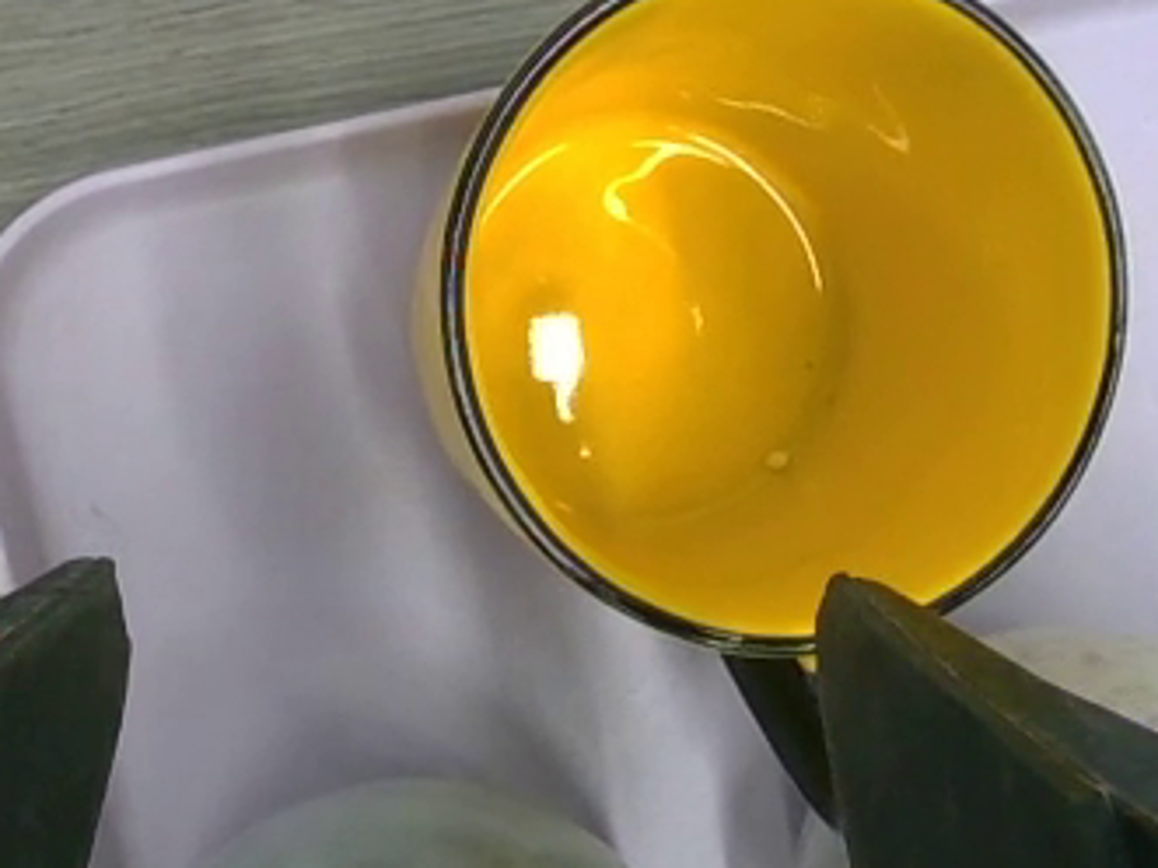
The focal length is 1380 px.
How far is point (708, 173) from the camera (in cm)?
24.2
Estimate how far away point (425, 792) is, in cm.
20.5
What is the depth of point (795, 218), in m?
0.24
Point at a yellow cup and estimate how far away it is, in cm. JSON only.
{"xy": [771, 295], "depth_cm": 24.5}
